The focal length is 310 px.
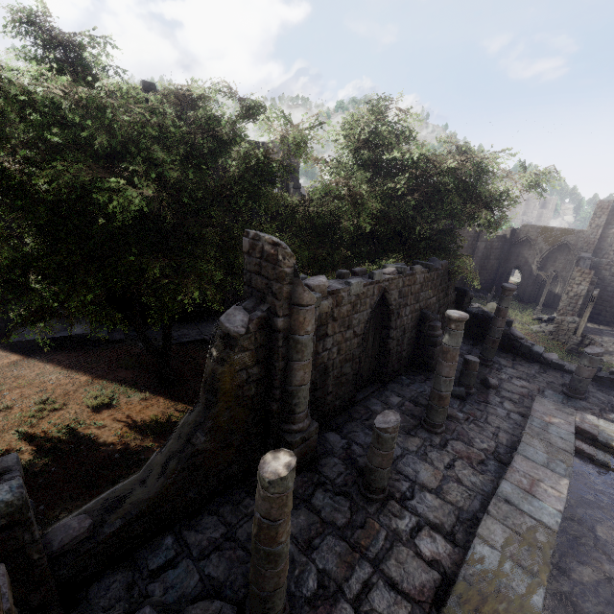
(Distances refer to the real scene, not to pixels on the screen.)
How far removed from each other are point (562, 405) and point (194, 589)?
13975 mm

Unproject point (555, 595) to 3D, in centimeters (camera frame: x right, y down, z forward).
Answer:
(497, 575, 612)

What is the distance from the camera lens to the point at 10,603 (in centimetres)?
335

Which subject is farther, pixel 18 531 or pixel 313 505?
pixel 313 505

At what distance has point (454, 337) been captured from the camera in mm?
8875

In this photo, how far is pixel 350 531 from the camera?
265 inches

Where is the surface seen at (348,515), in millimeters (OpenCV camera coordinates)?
(956, 4779, 7031)

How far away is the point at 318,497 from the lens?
7.40m

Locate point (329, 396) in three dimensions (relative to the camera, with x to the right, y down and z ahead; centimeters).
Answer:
(70, 280, 959)

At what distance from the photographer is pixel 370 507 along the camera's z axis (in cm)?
726

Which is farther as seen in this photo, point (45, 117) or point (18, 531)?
point (45, 117)

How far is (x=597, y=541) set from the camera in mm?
7211

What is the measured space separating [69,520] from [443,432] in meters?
9.62

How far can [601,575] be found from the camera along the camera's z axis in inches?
257

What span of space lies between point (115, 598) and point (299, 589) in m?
3.15

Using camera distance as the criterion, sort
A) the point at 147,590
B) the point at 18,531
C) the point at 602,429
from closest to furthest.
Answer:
the point at 18,531, the point at 147,590, the point at 602,429

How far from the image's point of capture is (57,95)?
6328 mm

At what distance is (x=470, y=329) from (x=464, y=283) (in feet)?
87.8

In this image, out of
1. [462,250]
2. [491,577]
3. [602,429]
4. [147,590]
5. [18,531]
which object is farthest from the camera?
[462,250]

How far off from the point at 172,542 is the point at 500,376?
46.2 ft

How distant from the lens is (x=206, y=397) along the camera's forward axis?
6711 mm

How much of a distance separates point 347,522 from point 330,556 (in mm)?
844

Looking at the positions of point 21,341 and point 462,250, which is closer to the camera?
point 21,341
